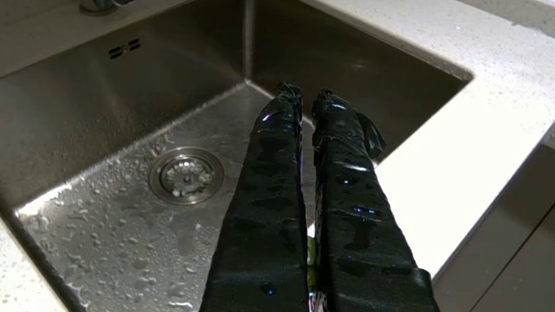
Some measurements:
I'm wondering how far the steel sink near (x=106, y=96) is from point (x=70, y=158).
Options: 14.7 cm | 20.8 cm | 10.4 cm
10.4 cm
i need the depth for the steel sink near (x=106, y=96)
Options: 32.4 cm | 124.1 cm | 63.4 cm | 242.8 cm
63.4 cm
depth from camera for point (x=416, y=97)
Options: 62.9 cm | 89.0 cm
62.9 cm
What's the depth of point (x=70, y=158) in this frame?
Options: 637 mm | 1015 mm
637 mm
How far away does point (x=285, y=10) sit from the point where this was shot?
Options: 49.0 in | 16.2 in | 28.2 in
28.2 in
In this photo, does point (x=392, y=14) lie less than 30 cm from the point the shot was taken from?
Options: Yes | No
No
